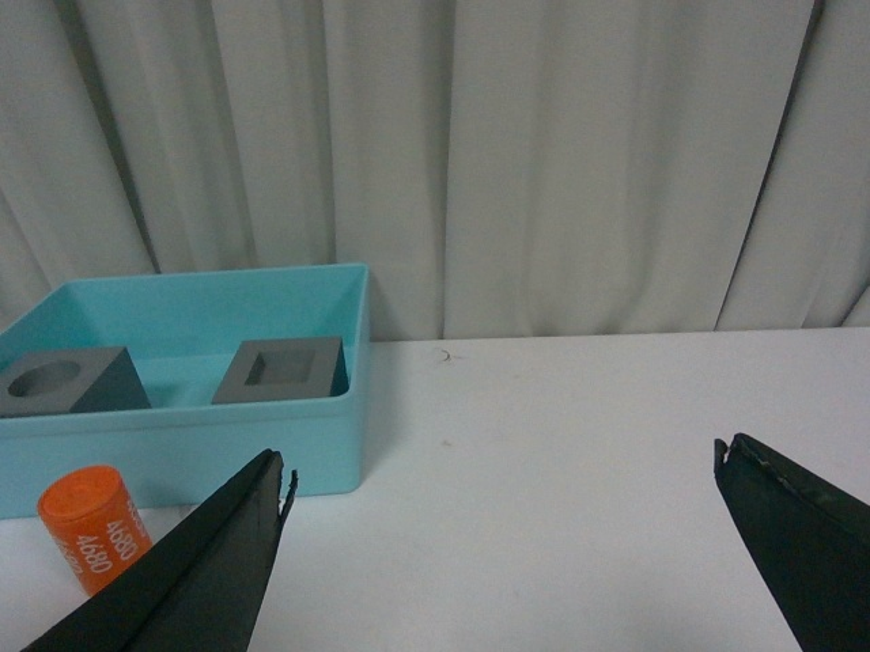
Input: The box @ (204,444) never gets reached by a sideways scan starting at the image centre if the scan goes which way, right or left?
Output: right
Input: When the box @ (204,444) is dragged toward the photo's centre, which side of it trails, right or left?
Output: left
